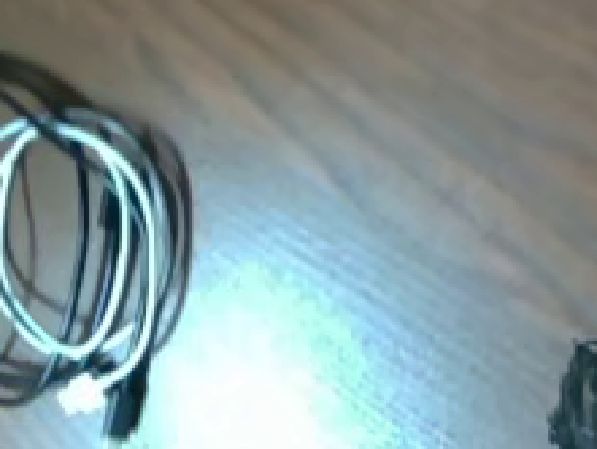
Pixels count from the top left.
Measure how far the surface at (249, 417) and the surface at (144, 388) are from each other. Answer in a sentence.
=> The distance from the surface at (249, 417) to the surface at (144, 388) is 4.7 cm.
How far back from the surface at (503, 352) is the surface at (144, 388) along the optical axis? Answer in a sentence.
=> The surface at (144, 388) is more remote from the camera than the surface at (503, 352) by 5.3 cm.
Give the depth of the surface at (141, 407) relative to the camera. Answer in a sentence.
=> The surface at (141, 407) is at a depth of 36.3 cm.
